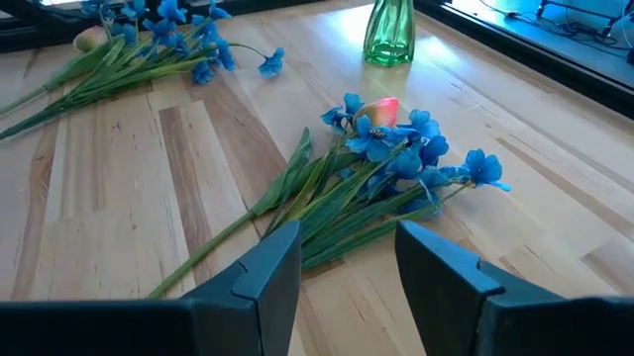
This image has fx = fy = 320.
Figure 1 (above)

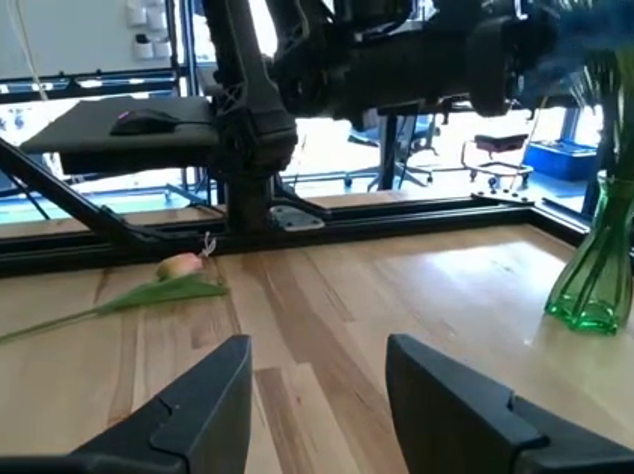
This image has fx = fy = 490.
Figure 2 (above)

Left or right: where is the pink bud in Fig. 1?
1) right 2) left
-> 2
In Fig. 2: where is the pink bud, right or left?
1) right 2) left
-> 2
